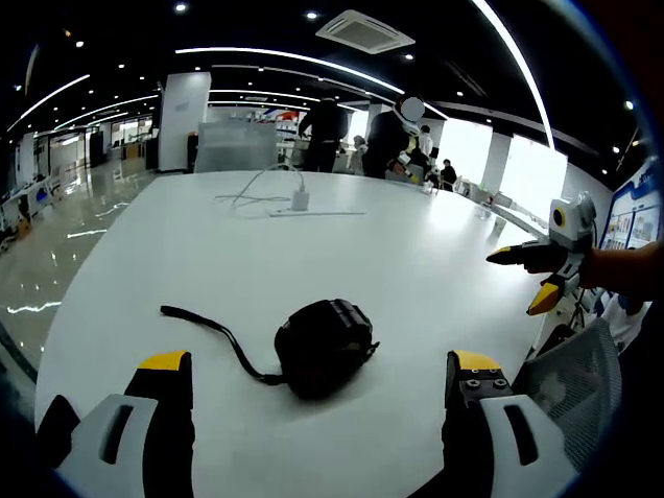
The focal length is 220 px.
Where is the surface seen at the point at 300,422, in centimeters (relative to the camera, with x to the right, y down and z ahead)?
(-2.8, 15.7, 15.3)

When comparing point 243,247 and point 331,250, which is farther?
point 331,250

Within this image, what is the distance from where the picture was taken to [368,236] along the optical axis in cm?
53.1

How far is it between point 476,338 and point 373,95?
6182mm

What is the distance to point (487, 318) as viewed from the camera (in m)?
0.318

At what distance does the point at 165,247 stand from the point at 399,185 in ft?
4.463

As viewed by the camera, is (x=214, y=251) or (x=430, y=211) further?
(x=430, y=211)

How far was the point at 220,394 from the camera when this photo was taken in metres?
0.157

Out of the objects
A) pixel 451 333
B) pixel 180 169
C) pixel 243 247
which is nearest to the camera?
pixel 451 333

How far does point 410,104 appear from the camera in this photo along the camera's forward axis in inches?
51.27

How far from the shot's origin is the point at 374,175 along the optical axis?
5.046 feet

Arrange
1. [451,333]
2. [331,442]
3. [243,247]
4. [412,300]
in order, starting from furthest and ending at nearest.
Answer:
[243,247] > [412,300] > [451,333] > [331,442]

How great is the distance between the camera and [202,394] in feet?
0.490

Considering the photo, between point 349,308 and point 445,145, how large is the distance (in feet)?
22.297

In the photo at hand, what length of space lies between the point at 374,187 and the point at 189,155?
427.0 centimetres

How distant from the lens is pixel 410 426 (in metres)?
0.158

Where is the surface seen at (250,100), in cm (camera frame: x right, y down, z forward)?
(-232.8, -428.7, 499.6)

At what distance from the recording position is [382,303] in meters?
0.323

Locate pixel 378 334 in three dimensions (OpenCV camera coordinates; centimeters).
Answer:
(6.1, 11.1, 26.7)

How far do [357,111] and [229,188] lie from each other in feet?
20.536

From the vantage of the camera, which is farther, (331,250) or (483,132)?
(483,132)

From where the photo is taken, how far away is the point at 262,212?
550mm

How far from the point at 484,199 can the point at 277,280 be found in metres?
5.105
